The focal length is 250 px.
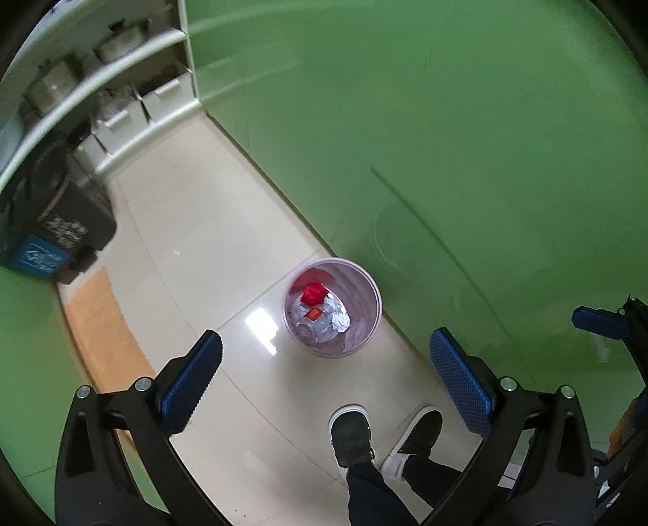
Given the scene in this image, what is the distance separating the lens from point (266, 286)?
0.69 metres

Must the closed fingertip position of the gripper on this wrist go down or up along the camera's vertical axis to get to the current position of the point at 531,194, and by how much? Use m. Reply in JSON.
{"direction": "up", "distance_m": 0.101}

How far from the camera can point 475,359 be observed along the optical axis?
0.08 m

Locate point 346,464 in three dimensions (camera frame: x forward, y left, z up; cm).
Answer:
(51.0, -6.2, -54.9)

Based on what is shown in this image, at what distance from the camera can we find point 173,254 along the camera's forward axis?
67.4 centimetres

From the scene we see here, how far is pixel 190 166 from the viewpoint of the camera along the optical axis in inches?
30.18

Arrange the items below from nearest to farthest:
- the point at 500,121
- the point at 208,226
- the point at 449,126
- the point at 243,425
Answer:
the point at 500,121
the point at 449,126
the point at 243,425
the point at 208,226

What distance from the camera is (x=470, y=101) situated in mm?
167

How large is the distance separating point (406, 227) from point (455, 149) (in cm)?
17.2

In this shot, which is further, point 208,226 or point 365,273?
point 208,226

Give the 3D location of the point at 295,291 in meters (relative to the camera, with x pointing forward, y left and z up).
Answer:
(0.594, 0.066, -0.070)

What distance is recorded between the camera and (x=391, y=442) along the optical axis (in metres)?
0.61

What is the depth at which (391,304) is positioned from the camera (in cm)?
60.5

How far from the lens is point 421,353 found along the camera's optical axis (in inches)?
25.47

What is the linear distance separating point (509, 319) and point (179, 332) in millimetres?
776

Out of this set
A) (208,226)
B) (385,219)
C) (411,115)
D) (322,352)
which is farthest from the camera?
(208,226)

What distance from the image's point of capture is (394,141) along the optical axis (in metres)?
0.28

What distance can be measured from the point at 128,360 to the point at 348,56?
907mm

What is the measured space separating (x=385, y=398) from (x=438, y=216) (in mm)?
584

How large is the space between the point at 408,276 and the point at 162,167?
3.002ft

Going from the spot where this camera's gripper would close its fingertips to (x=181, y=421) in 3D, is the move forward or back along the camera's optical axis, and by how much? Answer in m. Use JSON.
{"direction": "back", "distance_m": 0.067}

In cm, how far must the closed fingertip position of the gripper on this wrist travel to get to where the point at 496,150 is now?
22.5

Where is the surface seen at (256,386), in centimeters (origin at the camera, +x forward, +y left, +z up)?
(60.9, 18.4, -34.3)

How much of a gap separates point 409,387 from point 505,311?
490mm

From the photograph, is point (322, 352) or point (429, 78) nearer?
point (429, 78)

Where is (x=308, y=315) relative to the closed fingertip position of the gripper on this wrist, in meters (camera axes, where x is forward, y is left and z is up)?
(0.489, 0.036, -0.100)
